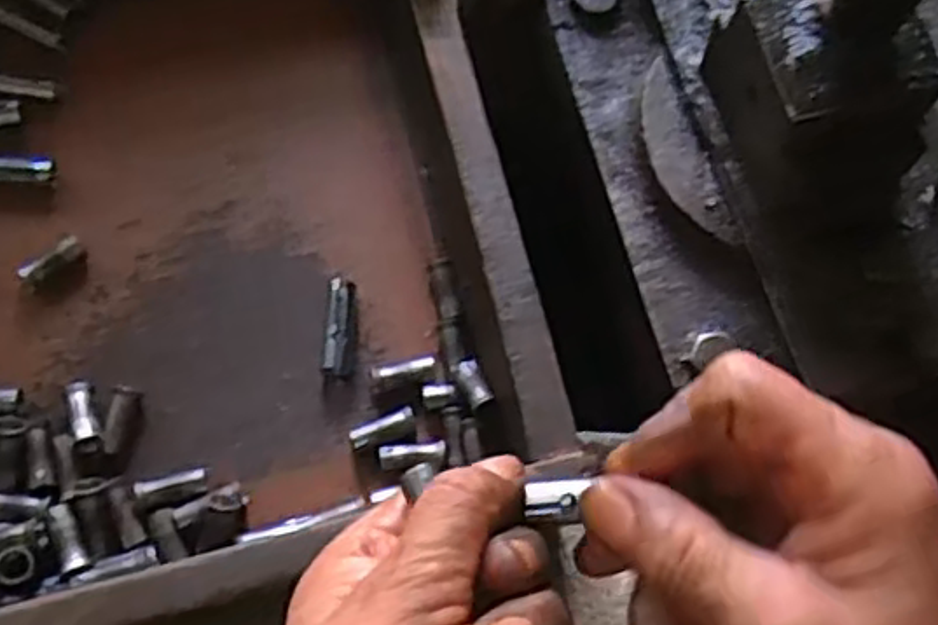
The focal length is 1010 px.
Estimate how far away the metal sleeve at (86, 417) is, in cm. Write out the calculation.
Opposite edges: (75, 381), (91, 454)
Real size ~ 2.7 cm
Size in the image = sqrt((91 - 75)**2 + (454 - 381)**2) = 75 px
Distance from the camera = focal length * real size / size in the image = 1010 * 2.7 / 75 = 36.4 cm
